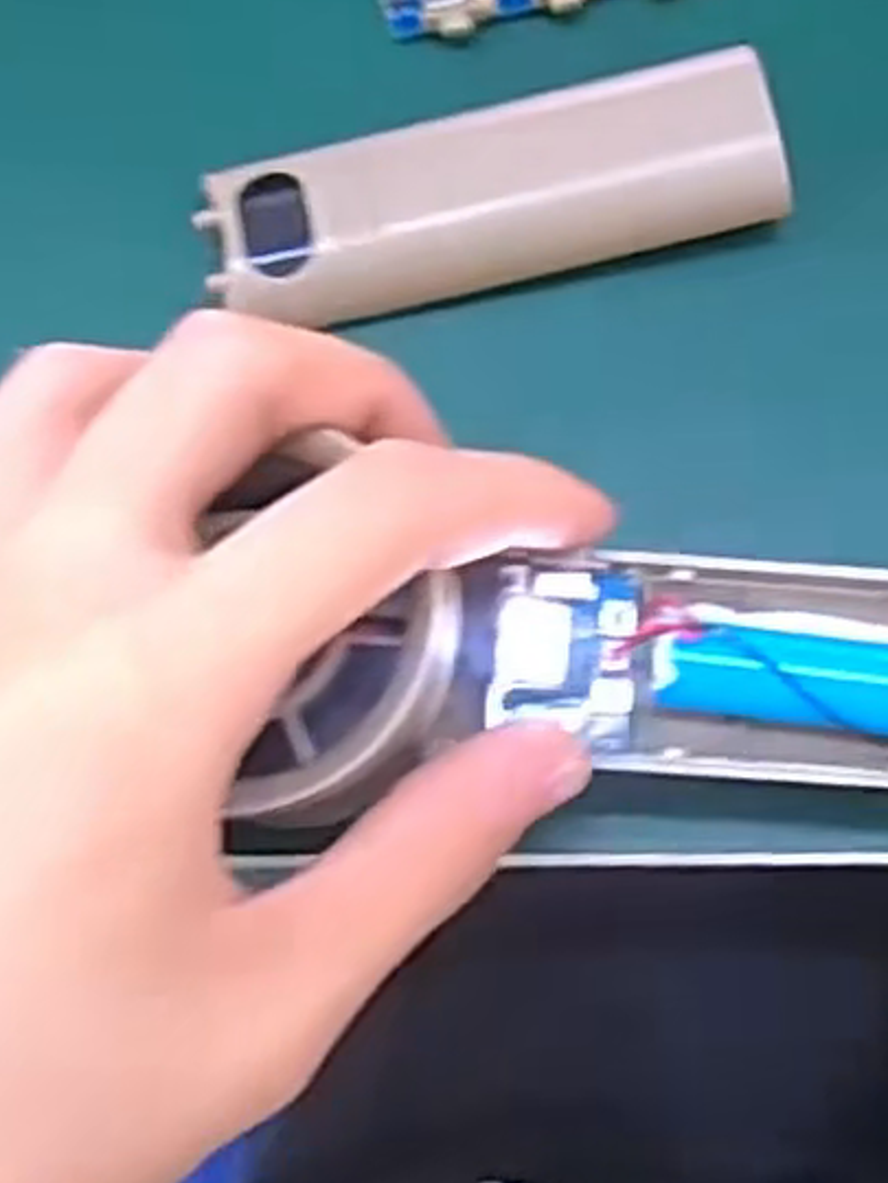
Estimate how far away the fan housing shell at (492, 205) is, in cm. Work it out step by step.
Edges: (205, 284), (785, 145)
Actual span ~ 11.0 cm
Span in pixels = sqrt((785 - 205)**2 + (284 - 145)**2) = 596 px
Focal length ~ 1480 px
Depth = focal length * actual span / span in pixels = 1480 * 11.0 / 596 = 27.3 cm
